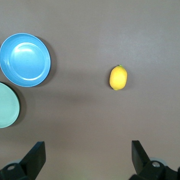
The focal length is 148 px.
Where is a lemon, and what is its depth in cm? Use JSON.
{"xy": [118, 78], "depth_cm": 50.7}
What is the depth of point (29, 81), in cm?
57.5
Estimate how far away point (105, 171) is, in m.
0.656
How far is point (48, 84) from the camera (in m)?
0.589
